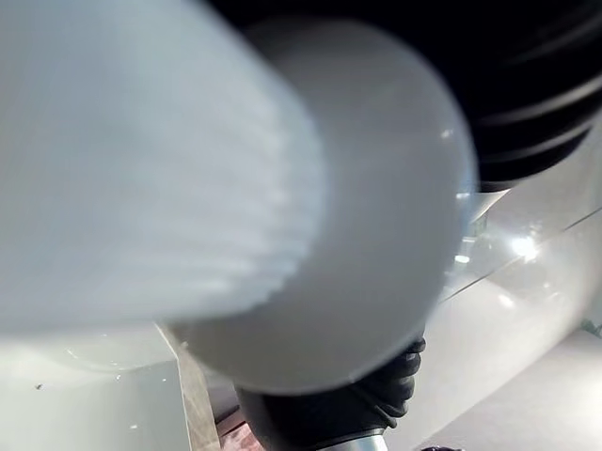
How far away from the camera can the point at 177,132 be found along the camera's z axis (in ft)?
0.24

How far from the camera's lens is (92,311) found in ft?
0.23

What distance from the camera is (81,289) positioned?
0.215 ft

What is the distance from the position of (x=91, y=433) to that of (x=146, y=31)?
410 mm

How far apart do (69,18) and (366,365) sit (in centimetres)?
12.3

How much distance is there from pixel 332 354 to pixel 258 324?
2.6 centimetres

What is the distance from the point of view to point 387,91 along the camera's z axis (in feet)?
0.19

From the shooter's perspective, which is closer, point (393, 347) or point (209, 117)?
point (209, 117)

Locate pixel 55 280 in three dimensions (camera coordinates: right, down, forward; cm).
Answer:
(-5.6, 1.0, 6.2)

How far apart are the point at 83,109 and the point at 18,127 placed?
1.3 centimetres

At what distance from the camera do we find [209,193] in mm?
71

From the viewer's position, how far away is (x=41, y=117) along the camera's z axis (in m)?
0.06

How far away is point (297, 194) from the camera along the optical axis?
0.07 meters

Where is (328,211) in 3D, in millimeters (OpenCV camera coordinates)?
(5, -6, 74)

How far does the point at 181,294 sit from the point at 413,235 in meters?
0.06

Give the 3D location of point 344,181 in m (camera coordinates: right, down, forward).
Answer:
(0.010, -0.014, 0.073)

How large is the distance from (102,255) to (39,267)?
11mm

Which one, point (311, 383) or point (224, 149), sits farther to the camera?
point (311, 383)

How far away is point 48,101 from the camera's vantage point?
6.4cm

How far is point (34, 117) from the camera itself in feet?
0.21
